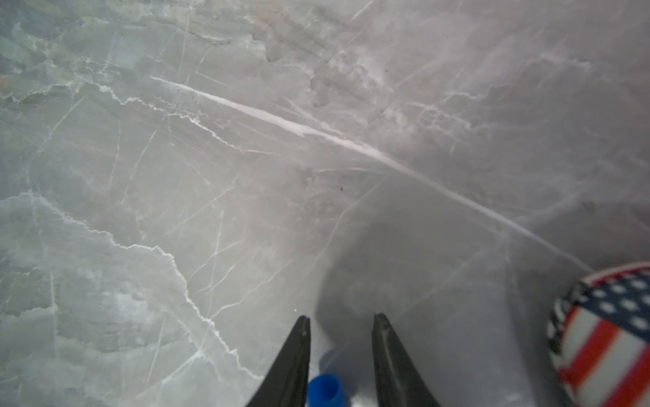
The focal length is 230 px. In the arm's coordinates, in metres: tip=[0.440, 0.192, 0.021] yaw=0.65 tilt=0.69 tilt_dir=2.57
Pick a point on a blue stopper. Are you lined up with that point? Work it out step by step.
Blue stopper: at (323, 387)
Going straight down, the gripper lands at: (339, 323)
Offset right in the image ~ -0.006 m
Offset up in the image ~ -0.023 m
Image right, in the arm's axes = (cos(yaw), sin(yaw)) = (cos(0.65), sin(0.65)) = (0.796, 0.605)
Image up, in the arm's axes = (-sin(yaw), cos(yaw)) = (-0.605, 0.796)
Move = offset right * image right + offset up * image up = -0.006 * (0.796, 0.605) + (-0.023) * (-0.605, 0.796) = (0.009, -0.022) m
New position = tip + move = (0.440, 0.192) + (0.009, -0.022) = (0.449, 0.170) m
Length of the move = sqrt(0.009**2 + (-0.022)**2) = 0.024 m
Lined up (within 0.02 m)? 0.024 >= 0.02, so no
